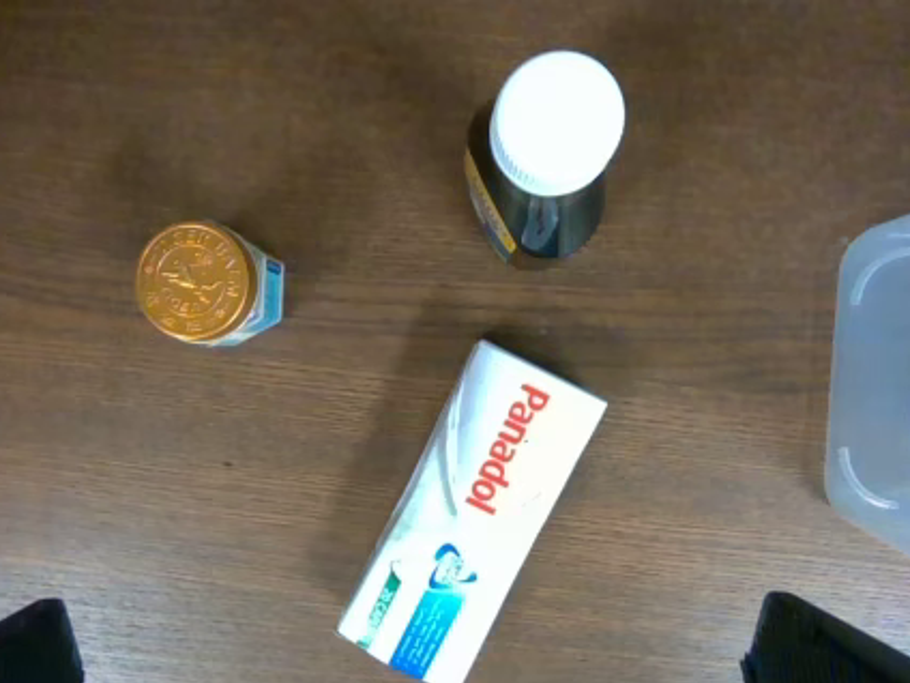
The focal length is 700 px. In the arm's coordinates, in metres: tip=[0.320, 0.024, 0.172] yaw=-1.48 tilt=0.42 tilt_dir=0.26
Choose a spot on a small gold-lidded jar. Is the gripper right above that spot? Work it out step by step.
Small gold-lidded jar: pixel (211, 282)
Spot straight below the gripper: (450, 466)
Gap right in the image ≈ -0.078 m
Gap up in the image ≈ 0.061 m
Image right, in the arm's axes = (cos(yaw), sin(yaw)) = (cos(-1.48), sin(-1.48)) = (0.091, -0.996)
Image up, in the arm's axes = (-sin(yaw), cos(yaw)) = (0.996, 0.091)
Move = gap right × image right + gap up × image up = -0.078 × (0.091, -0.996) + 0.061 × (0.996, 0.091) = (0.054, 0.083) m
Target = tip + move = (0.320, 0.024) + (0.054, 0.083) = (0.374, 0.107) m
Length of the move = √(0.054² + 0.083²) = 0.099 m
Lined up (within 0.02 m)? 0.099 ≥ 0.02, so no
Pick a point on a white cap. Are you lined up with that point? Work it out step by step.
White cap: pixel (559, 106)
Spot straight below the gripper: (450, 466)
Gap right in the image ≈ 0.027 m
Gap up in the image ≈ 0.096 m
Image right, in the arm's axes = (cos(yaw), sin(yaw)) = (cos(-1.48), sin(-1.48)) = (0.091, -0.996)
Image up, in the arm's axes = (-sin(yaw), cos(yaw)) = (0.996, 0.091)
Move = gap right × image right + gap up × image up = 0.027 × (0.091, -0.996) + 0.096 × (0.996, 0.091) = (0.098, -0.018) m
Target = tip + move = (0.320, 0.024) + (0.098, -0.018) = (0.418, 0.006) m
Length of the move = √(0.098² + (-0.018)²) = 0.100 m
Lined up (within 0.02 m)? 0.100 ≥ 0.02, so no
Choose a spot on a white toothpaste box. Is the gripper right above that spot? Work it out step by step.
White toothpaste box: pixel (520, 417)
Spot straight below the gripper: (450, 466)
Gap right in the image ≈ 0.025 m
Gap up in the image ≈ 0.017 m
Image right, in the arm's axes = (cos(yaw), sin(yaw)) = (cos(-1.48), sin(-1.48)) = (0.091, -0.996)
Image up, in the arm's axes = (-sin(yaw), cos(yaw)) = (0.996, 0.091)
Move = gap right × image right + gap up × image up = 0.025 × (0.091, -0.996) + 0.017 × (0.996, 0.091) = (0.019, -0.023) m
Target = tip + move = (0.320, 0.024) + (0.019, -0.023) = (0.339, 0.001) m
Length of the move = √(0.019² + (-0.023)²) = 0.030 m
Lined up (within 0.02 m)? 0.030 ≥ 0.02, so no
